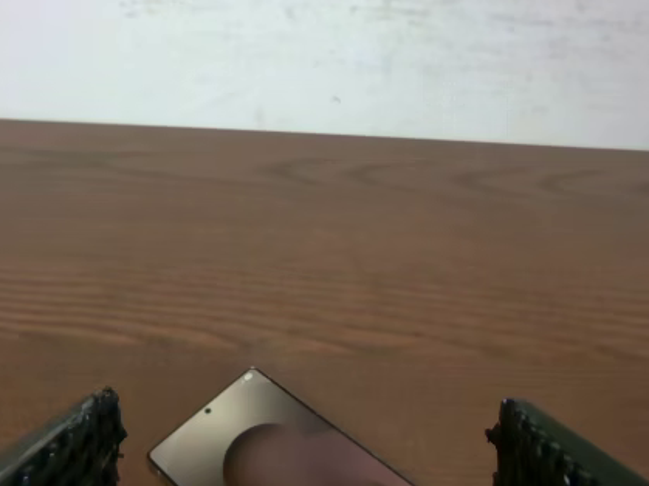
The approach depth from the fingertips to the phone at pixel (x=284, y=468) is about 4.1 in.
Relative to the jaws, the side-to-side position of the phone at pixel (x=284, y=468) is 0.7 in to the left.
